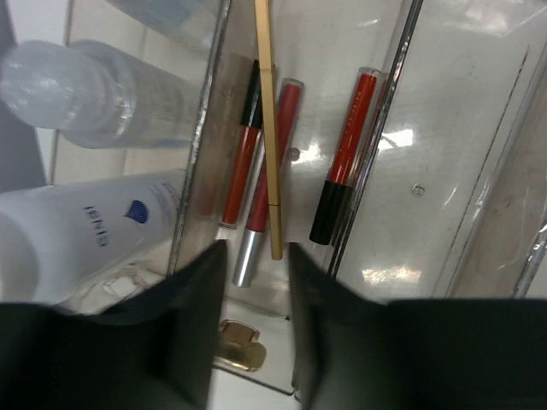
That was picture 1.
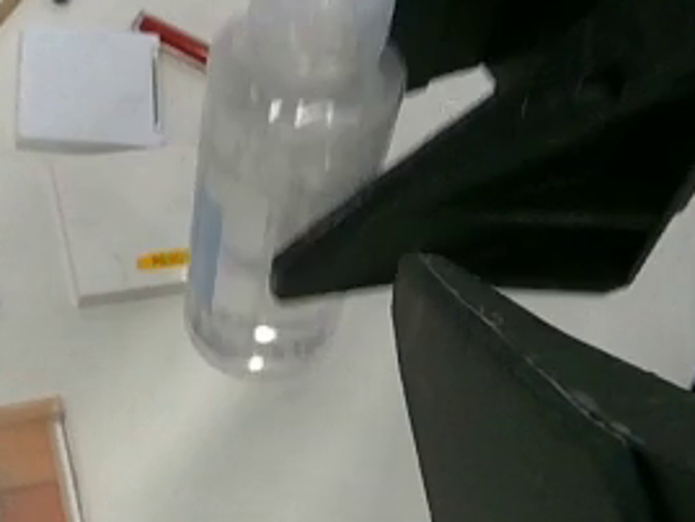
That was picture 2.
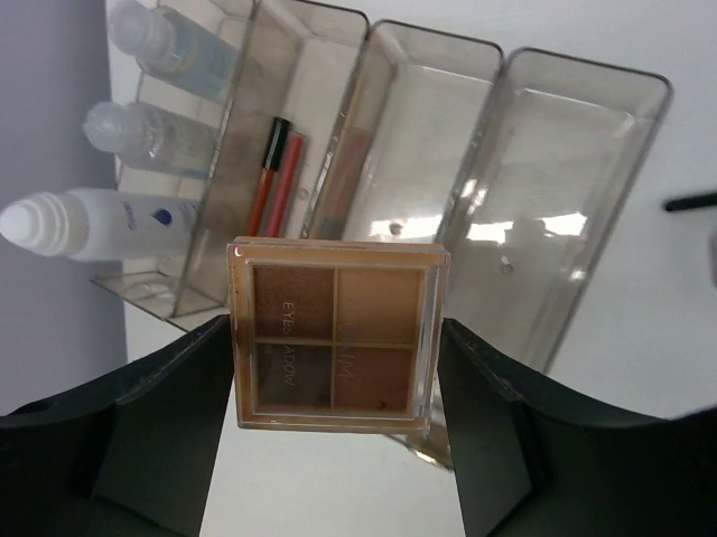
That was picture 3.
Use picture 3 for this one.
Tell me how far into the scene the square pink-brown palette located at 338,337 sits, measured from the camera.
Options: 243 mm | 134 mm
134 mm
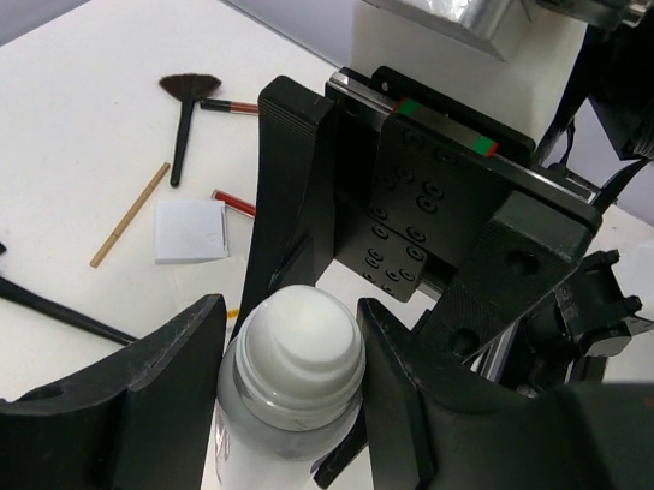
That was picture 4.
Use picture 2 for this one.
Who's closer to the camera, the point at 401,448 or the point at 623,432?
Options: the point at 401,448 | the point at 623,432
the point at 623,432
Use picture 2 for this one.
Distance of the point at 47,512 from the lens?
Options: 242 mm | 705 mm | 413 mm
413 mm
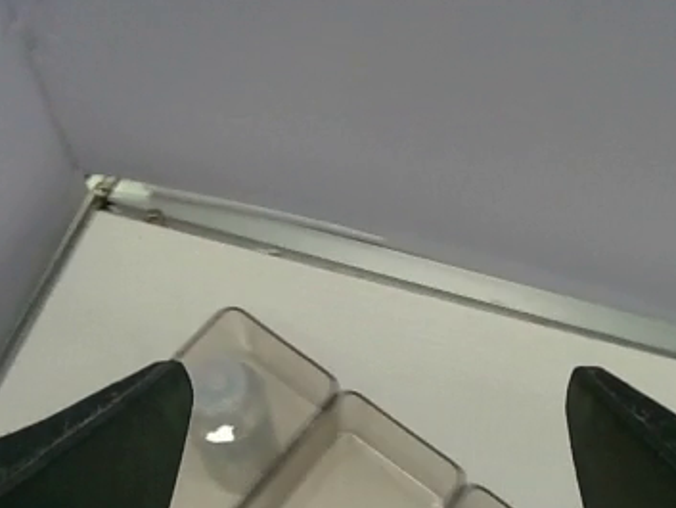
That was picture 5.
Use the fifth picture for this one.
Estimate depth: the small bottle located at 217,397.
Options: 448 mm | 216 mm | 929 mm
448 mm
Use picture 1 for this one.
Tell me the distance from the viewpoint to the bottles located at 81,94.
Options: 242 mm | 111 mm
111 mm
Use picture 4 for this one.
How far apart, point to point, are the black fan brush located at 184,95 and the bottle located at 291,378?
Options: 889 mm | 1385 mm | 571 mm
571 mm
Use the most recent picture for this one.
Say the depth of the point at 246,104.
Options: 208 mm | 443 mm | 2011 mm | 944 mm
443 mm
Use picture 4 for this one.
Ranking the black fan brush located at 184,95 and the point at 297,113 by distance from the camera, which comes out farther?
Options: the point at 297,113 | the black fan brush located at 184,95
the black fan brush located at 184,95
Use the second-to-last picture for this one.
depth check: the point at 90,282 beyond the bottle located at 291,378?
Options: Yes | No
Yes
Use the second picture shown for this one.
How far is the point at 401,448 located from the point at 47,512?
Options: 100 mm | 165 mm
165 mm
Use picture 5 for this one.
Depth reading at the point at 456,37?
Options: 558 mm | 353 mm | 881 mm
353 mm
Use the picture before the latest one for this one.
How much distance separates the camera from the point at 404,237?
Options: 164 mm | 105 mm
164 mm
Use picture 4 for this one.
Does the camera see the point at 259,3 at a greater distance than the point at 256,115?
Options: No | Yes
Yes
